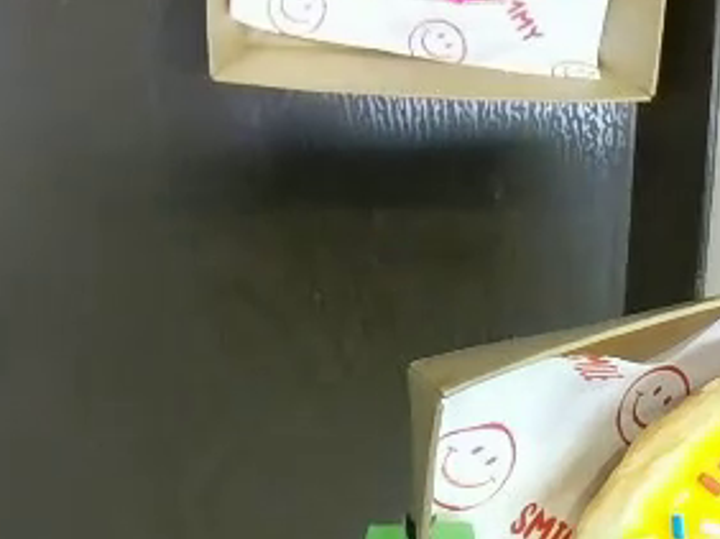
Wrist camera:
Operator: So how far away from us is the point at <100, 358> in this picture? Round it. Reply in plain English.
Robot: The point at <100, 358> lies at roughly 31 cm from the camera.
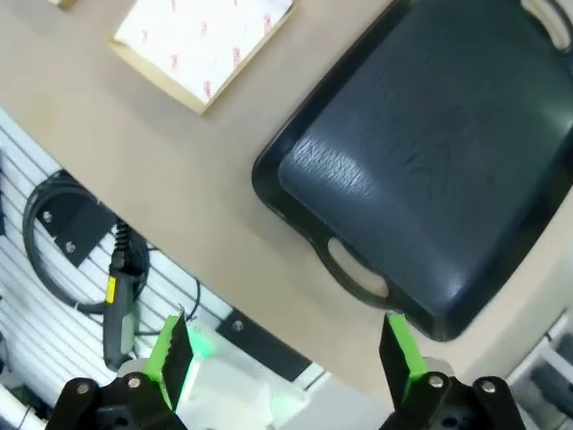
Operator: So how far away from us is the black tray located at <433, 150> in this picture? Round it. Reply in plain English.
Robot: The black tray located at <433, 150> lies at roughly 33 cm from the camera.
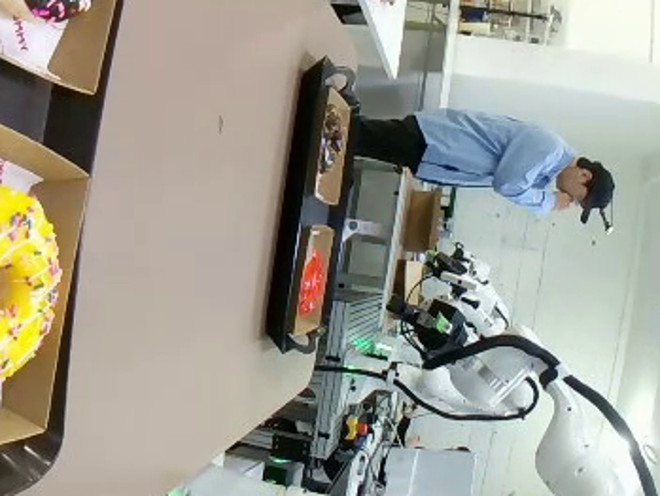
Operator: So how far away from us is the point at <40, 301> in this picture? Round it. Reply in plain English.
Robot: The point at <40, 301> lies at roughly 33 cm from the camera.
